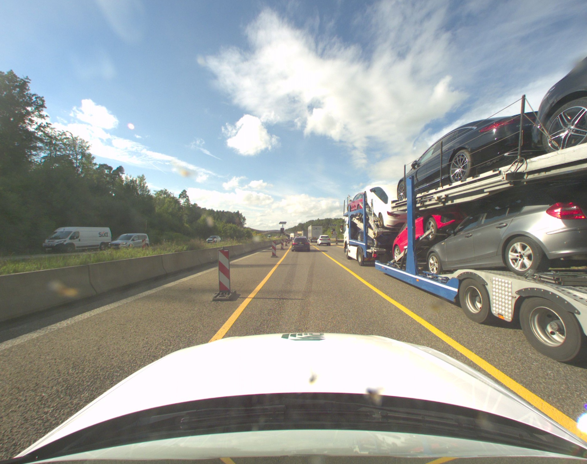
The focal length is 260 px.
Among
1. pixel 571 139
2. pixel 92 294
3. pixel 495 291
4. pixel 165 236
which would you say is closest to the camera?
pixel 571 139

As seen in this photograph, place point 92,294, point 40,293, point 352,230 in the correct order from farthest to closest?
point 352,230 > point 92,294 > point 40,293

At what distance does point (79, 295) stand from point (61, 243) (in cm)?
2293

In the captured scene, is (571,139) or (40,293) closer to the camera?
(571,139)

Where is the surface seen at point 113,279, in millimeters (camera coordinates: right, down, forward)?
(-5278, 1372, 7770)

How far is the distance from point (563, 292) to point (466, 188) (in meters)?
2.34

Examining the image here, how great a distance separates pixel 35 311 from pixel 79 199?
3483 cm

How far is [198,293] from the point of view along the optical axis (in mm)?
6269

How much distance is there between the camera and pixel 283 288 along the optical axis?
755cm

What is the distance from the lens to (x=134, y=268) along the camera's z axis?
880cm

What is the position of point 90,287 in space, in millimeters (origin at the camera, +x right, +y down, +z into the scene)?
(-5250, 1420, 6887)

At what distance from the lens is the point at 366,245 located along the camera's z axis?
39.4 ft

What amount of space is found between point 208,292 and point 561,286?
22.1 feet

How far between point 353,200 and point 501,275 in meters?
13.0

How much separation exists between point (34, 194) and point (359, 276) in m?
35.6

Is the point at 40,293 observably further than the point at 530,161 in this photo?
Yes

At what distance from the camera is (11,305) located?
5.06 metres

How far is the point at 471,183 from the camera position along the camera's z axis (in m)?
4.72

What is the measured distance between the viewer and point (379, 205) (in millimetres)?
11189

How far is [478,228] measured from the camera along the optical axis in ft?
19.2

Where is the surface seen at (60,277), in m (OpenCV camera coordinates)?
(-5.39, 1.05, 6.16)

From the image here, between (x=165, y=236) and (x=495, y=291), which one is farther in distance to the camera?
(x=165, y=236)

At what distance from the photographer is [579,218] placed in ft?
10.4
